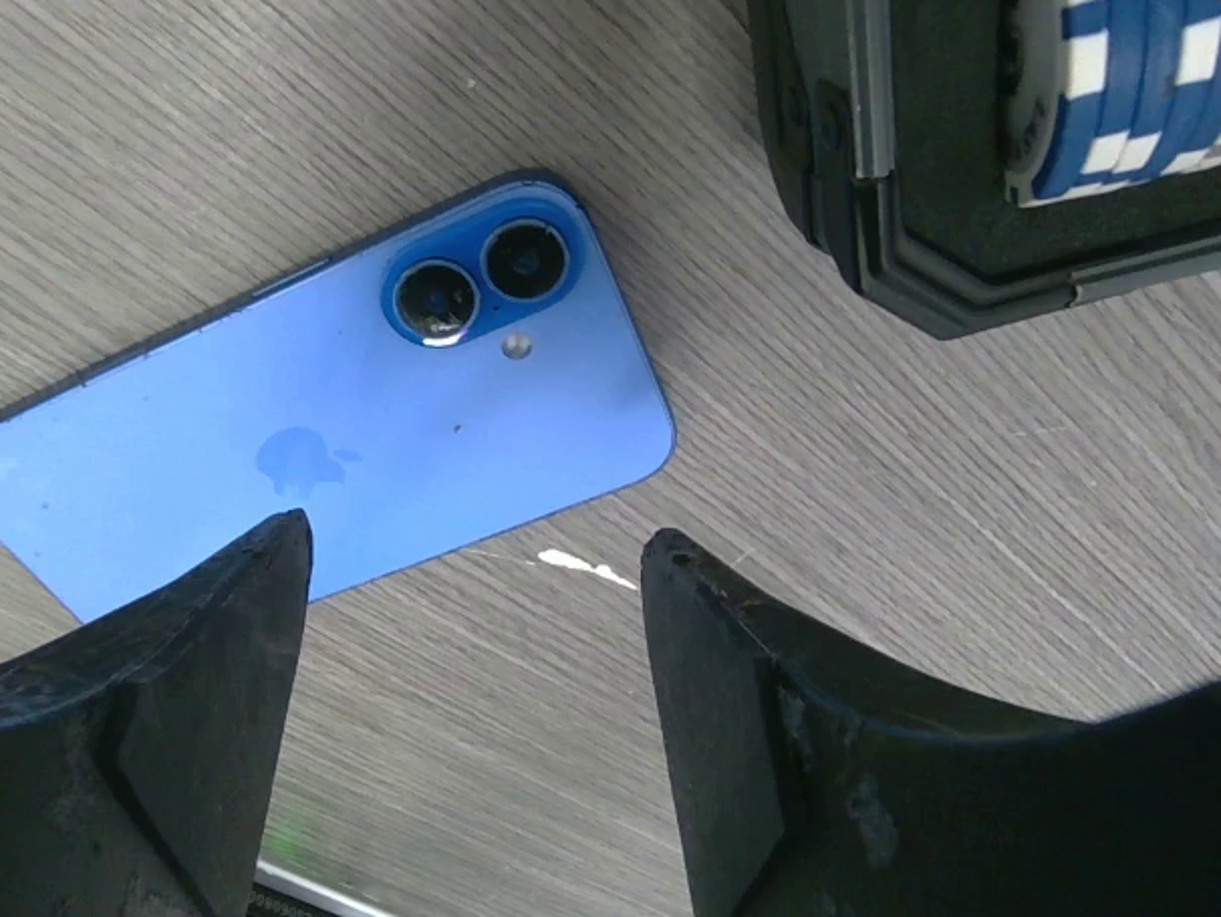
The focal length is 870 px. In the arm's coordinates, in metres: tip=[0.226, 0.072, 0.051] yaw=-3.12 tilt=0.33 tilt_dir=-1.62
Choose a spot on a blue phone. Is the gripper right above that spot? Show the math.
Blue phone: at (315, 444)
Spot straight below the gripper: (469, 427)
Gap right in the picture ≈ -0.032 m
Gap up in the picture ≈ -0.004 m
Picture right, in the arm's axes = (cos(yaw), sin(yaw)) = (cos(-3.12), sin(-3.12)) = (-1.000, -0.022)
Picture up, in the arm's axes = (-sin(yaw), cos(yaw)) = (0.022, -1.000)
Move = gap right * picture right + gap up * picture up = -0.032 * (-1.000, -0.022) + (-0.004) * (0.022, -1.000) = (0.032, 0.005) m
Target = tip + move = (0.226, 0.072) + (0.032, 0.005) = (0.258, 0.077) m
Distance to move = sqrt(0.032^2 + 0.005^2) = 0.032 m
Lined up (within 0.02 m)? 0.032 >= 0.02, so no
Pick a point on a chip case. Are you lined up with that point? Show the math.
Chip case: at (919, 212)
Spot straight below the gripper: (469, 427)
Gap right in the picture ≈ 0.058 m
Gap up in the picture ≈ 0.059 m
Picture right, in the arm's axes = (cos(yaw), sin(yaw)) = (cos(-3.12), sin(-3.12)) = (-1.000, -0.022)
Picture up, in the arm's axes = (-sin(yaw), cos(yaw)) = (0.022, -1.000)
Move = gap right * picture right + gap up * picture up = 0.058 * (-1.000, -0.022) + 0.059 * (0.022, -1.000) = (-0.057, -0.060) m
Target = tip + move = (0.226, 0.072) + (-0.057, -0.060) = (0.169, 0.012) m
Distance to move = sqrt((-0.057)^2 + (-0.060)^2) = 0.083 m
Lined up (within 0.02 m)? 0.083 >= 0.02, so no
